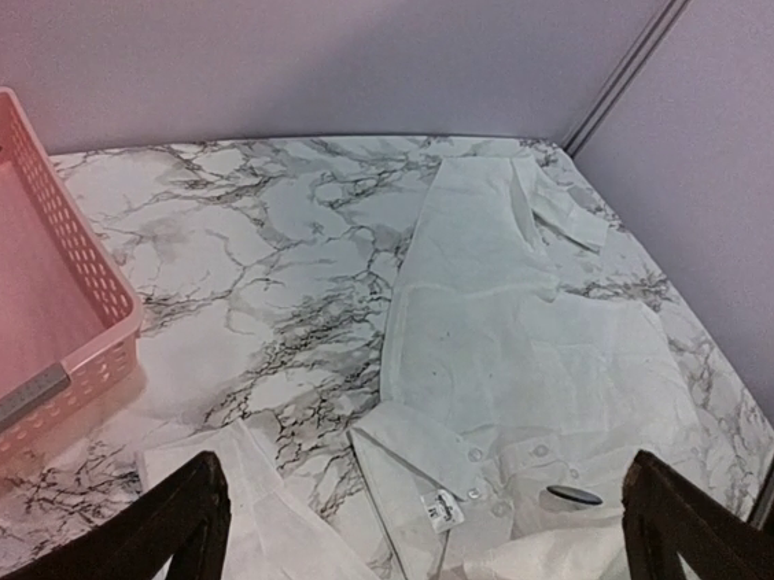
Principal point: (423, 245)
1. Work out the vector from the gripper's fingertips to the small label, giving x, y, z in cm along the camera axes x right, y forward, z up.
1.6, 22.4, -15.0
